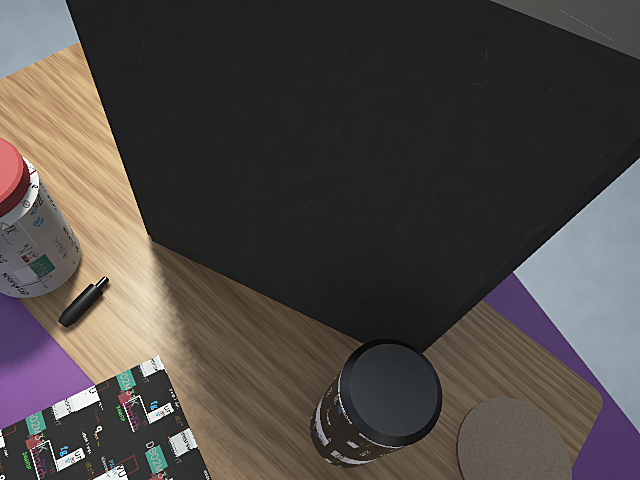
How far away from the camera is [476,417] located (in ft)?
1.194

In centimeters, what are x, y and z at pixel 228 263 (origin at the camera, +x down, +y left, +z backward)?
(1.9, 7.2, -37.3)

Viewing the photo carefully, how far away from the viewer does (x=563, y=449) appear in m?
0.361

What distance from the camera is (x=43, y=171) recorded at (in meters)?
0.424

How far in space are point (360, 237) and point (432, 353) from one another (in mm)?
170

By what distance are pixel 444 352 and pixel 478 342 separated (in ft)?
0.107

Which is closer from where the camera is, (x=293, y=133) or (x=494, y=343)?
(x=293, y=133)

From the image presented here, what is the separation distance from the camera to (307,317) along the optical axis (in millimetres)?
390

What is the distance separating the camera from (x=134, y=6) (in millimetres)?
201

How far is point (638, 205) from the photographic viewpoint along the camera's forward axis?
1586 mm

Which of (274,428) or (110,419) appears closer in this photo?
(110,419)

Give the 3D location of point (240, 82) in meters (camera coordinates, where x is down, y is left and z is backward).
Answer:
(-0.070, 0.035, -0.210)

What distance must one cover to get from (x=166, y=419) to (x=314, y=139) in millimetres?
225

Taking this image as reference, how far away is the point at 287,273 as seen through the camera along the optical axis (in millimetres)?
342

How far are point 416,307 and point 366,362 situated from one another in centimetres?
7.5

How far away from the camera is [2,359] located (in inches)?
13.52
